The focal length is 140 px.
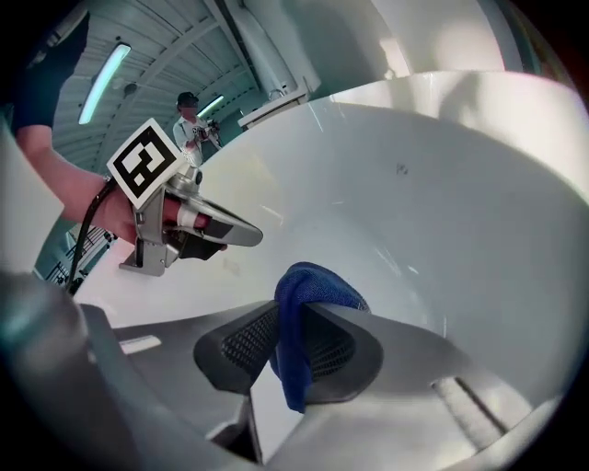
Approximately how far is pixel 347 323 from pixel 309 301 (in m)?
0.04

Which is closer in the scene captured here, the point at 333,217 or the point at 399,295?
the point at 399,295

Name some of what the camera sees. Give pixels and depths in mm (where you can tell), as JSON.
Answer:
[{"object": "blue cloth", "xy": [311, 282], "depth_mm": 102}, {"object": "person", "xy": [191, 124]}]

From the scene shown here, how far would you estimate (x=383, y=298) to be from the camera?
11.59 inches

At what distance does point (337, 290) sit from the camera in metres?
0.10

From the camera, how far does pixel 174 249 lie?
133 millimetres

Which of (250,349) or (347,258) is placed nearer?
(250,349)

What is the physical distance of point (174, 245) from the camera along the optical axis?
135mm

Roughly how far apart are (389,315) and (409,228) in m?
0.22

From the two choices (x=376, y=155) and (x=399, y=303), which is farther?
(x=376, y=155)

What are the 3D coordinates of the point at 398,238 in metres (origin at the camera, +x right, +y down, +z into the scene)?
(0.289, 0.011, 0.330)

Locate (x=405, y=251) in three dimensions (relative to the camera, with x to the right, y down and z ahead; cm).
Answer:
(29.2, 4.4, 30.4)

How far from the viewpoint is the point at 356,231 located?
47.7 cm

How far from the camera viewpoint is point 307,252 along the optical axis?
56.6 centimetres

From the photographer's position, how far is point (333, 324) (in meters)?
0.07

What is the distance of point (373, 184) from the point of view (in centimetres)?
40.7

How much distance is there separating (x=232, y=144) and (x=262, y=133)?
0.18m
